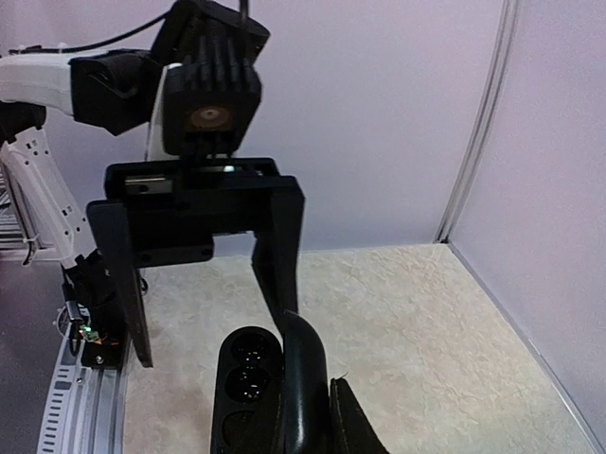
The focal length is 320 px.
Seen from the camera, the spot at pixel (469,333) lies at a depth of 53.2 cm.
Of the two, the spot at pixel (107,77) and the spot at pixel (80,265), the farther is the spot at pixel (80,265).
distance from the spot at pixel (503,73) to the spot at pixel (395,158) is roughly 32.8 cm
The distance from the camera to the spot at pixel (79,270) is 35.6 cm.
